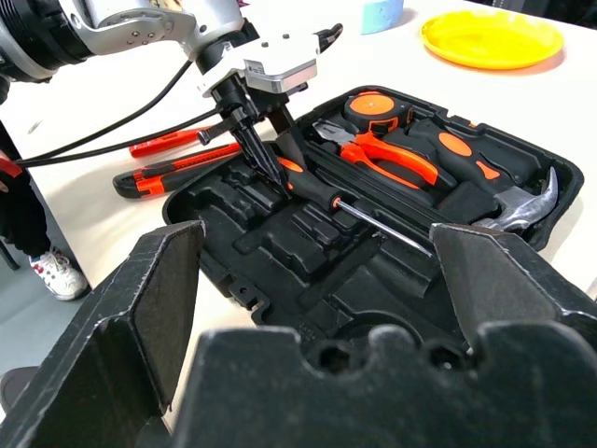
- the point at (321,166) z distance from camera: 317 mm.
- measured depth of the point at (100,392): 56 mm.
- camera range to the point at (275,165): 303 mm.
- est. distance the point at (201,58) to the point at (341,236): 170 mm.
